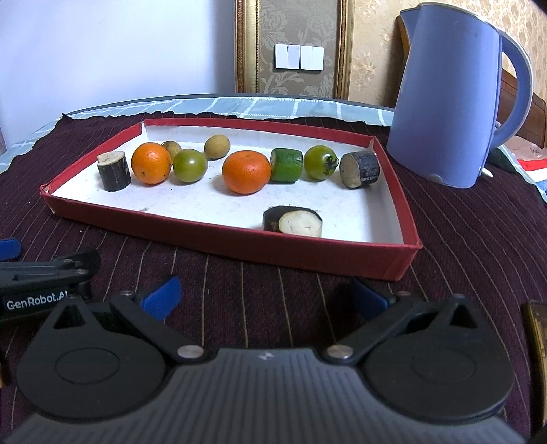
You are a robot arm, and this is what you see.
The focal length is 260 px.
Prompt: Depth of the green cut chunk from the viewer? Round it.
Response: Approximately 22 cm.

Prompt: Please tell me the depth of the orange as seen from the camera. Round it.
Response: Depth: 22 cm.

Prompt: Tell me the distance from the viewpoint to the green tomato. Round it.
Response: Its depth is about 23 cm.

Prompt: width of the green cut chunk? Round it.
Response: 3 cm

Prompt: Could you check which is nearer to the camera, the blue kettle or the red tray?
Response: The red tray, I think.

